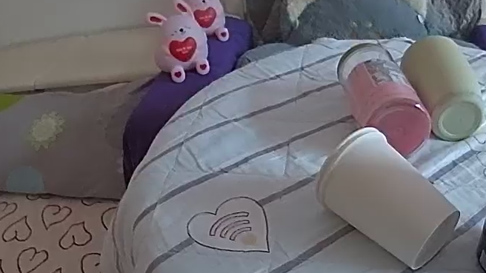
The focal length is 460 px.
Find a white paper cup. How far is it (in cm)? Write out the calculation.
Pixel: (367, 180)
Edges: (357, 229), (417, 170)
Size in pixels = sqrt((417 - 357)^2 + (229 - 170)^2) = 84 px
True size ≈ 6.0 cm
Depth = focal length * true size / size in pixels = 460 * 6.0 / 84 = 32.9 cm
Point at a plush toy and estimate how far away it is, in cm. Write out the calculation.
Pixel: (181, 47)
Edges: (156, 49), (207, 39)
Size in pixels = sqrt((207 - 156)^2 + (49 - 39)^2) = 52 px
True size ≈ 10.9 cm
Depth = focal length * true size / size in pixels = 460 * 10.9 / 52 = 96.4 cm
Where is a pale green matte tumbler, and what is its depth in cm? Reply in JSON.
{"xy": [436, 67], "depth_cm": 43.0}
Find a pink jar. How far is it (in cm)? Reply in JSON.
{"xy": [383, 100], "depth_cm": 38.8}
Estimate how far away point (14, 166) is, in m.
1.13
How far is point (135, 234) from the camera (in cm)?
38.9
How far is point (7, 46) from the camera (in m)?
1.69
